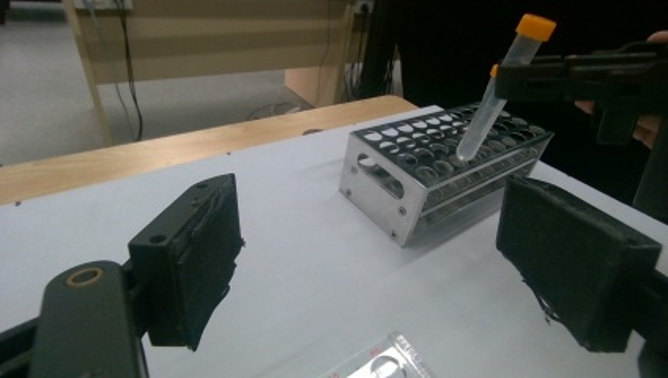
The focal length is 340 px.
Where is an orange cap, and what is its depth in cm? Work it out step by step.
Position in the image: (536, 27)
Edge pixels: (521, 22), (552, 32)
Size in the image = sqrt((552 - 521)^2 + (32 - 22)^2) = 33 px
Physical size ≈ 2.0 cm
Distance from the camera = focal length * physical size / size in the image = 340 * 2.0 / 33 = 20.6 cm
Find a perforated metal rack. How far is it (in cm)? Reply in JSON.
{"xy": [408, 185], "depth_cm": 29.7}
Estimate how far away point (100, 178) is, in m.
0.376
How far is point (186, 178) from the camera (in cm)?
36.6
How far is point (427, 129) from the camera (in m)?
0.369
